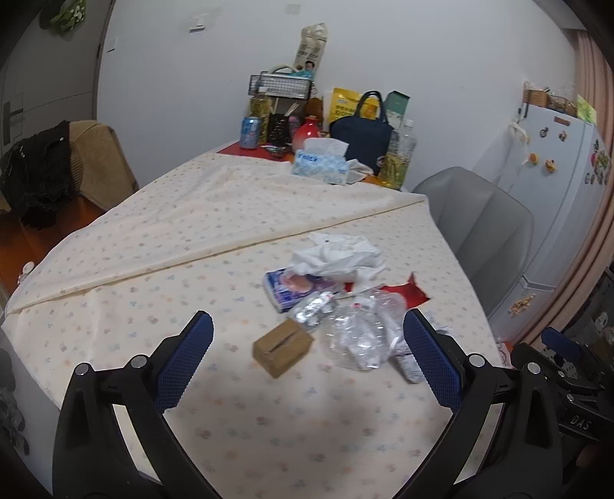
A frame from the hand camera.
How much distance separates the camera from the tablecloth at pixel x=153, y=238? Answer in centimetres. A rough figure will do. 29cm
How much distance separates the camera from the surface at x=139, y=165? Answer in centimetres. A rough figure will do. 115cm
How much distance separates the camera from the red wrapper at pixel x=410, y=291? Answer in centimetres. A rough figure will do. 27cm
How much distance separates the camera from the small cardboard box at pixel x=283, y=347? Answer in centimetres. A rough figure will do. 18cm
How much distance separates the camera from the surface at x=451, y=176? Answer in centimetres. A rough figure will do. 71cm
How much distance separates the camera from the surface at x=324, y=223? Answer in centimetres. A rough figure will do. 40cm
